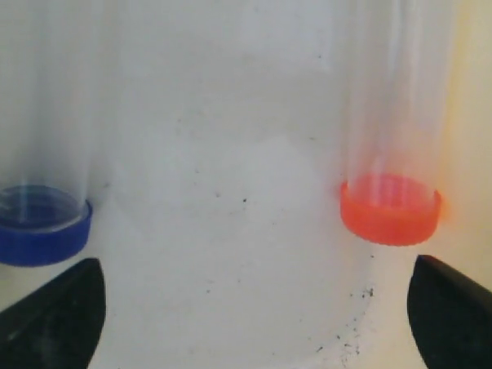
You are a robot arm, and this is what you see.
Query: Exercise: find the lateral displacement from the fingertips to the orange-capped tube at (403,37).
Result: right: 0.048 meters
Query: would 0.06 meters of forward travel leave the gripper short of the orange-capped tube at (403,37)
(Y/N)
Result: N
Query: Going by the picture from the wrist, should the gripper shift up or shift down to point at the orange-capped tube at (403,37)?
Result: up
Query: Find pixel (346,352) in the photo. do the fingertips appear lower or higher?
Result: higher
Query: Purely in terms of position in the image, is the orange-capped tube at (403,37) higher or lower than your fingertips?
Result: higher
